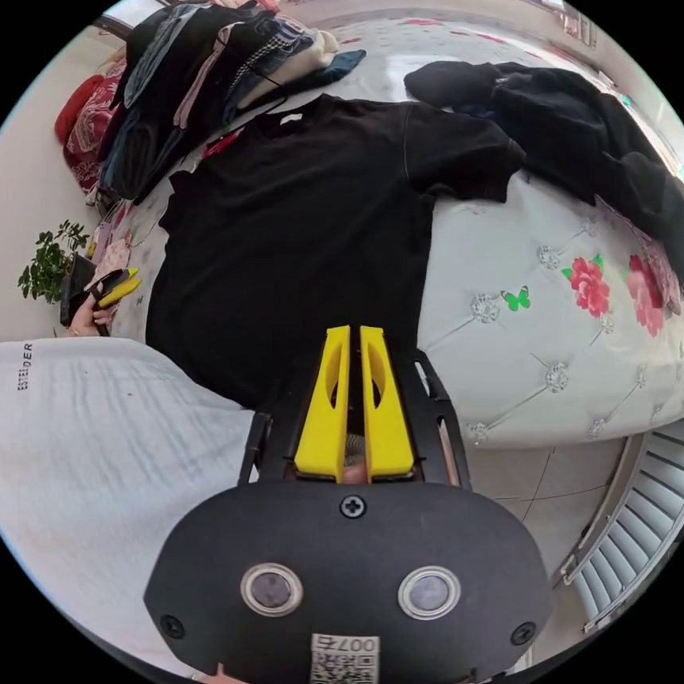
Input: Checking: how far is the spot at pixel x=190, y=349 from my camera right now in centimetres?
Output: 33.8
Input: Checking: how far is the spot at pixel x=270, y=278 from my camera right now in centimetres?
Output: 29.7
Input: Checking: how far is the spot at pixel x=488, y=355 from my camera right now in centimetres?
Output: 21.3
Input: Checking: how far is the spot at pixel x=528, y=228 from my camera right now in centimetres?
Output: 20.3
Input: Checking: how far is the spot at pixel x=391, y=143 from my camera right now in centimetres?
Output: 25.3
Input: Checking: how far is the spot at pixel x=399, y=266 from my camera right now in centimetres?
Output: 24.5
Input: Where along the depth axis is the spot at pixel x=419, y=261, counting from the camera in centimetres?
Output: 24.0
